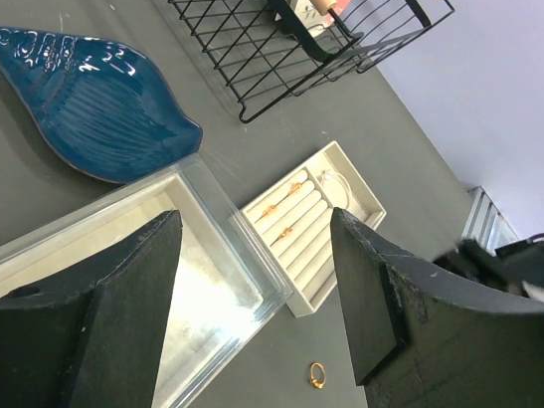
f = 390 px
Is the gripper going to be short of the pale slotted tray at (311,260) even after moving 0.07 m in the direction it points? yes
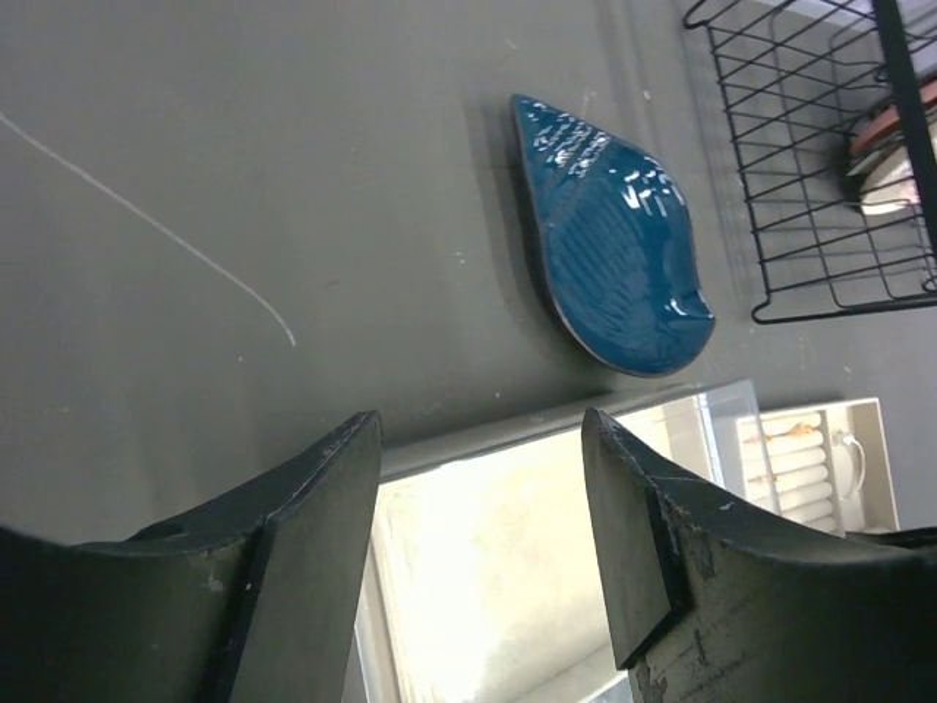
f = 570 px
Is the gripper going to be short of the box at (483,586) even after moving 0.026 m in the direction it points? no
